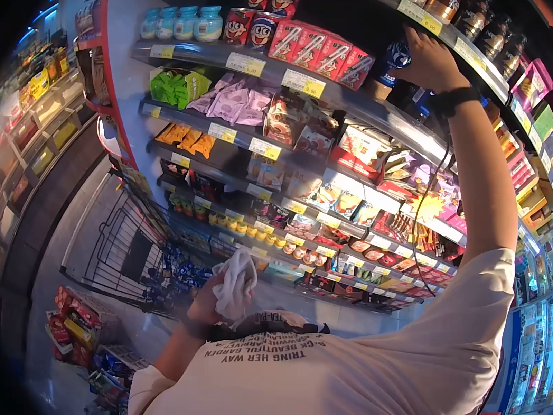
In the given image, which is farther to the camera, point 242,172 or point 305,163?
point 242,172

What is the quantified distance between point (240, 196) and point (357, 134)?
0.50 meters

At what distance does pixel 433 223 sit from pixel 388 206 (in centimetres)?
17.2

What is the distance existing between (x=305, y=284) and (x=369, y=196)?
0.89 metres

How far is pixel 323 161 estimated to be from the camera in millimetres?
556

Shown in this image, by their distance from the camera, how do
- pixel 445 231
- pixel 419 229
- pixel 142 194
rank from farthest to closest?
pixel 142 194, pixel 419 229, pixel 445 231

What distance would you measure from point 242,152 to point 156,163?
15.55 inches

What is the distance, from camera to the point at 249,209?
2.836 feet

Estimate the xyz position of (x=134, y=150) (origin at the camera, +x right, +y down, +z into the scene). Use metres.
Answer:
(-0.583, -0.231, 0.699)

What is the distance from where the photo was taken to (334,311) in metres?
1.49

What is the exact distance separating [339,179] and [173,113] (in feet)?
1.81

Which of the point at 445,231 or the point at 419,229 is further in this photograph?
the point at 419,229

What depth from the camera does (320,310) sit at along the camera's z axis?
4.716 ft

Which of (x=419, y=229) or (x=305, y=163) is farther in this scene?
(x=419, y=229)

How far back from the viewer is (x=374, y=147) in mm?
529

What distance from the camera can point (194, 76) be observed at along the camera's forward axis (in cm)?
49.1

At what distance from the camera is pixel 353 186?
555 millimetres

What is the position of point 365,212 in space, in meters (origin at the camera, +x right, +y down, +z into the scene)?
(0.303, 0.015, 0.679)

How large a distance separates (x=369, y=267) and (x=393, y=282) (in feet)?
1.05

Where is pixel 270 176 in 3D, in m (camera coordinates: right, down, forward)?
(-0.020, -0.100, 0.677)

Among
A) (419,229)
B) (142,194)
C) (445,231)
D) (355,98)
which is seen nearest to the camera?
(355,98)

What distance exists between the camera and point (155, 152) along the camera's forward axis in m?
0.76

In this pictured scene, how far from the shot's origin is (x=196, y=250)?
1.14 m
